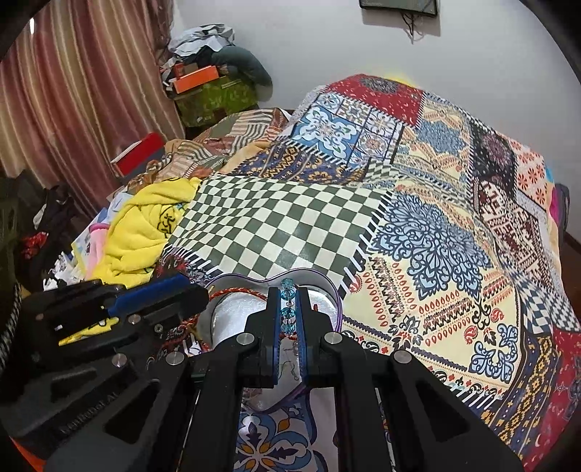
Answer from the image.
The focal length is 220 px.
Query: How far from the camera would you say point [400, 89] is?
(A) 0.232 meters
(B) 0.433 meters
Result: (B) 0.433 meters
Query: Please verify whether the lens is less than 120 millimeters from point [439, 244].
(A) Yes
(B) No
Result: (B) No
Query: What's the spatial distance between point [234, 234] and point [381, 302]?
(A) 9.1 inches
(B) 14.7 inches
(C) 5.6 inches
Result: (C) 5.6 inches
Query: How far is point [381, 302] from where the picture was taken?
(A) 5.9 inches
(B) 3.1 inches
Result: (A) 5.9 inches
